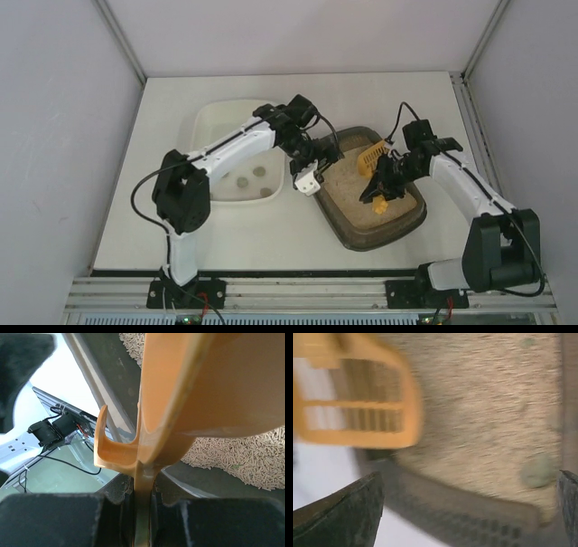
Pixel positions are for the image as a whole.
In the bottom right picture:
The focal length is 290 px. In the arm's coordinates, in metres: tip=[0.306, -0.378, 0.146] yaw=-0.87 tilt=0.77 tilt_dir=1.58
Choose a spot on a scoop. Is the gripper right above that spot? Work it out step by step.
Scoop: pixel (345, 389)
Where the gripper would land: (556, 419)
Offset right in the picture ≈ -0.124 m
Offset up in the picture ≈ 0.027 m
Picture right, in the arm's axes = (cos(yaw), sin(yaw)) = (cos(-0.87), sin(-0.87)) = (0.645, -0.764)
Picture up, in the arm's axes = (-sin(yaw), cos(yaw)) = (0.764, 0.645)
Move = offset right * picture right + offset up * picture up = -0.124 * (0.645, -0.764) + 0.027 * (0.764, 0.645) = (-0.059, 0.112) m
New position = tip + move = (0.306, -0.378) + (-0.059, 0.112) = (0.247, -0.266) m
Distance to move = sqrt((-0.059)^2 + 0.112^2) = 0.127 m
Lined up (within 0.02 m)? 0.127 >= 0.02, so no
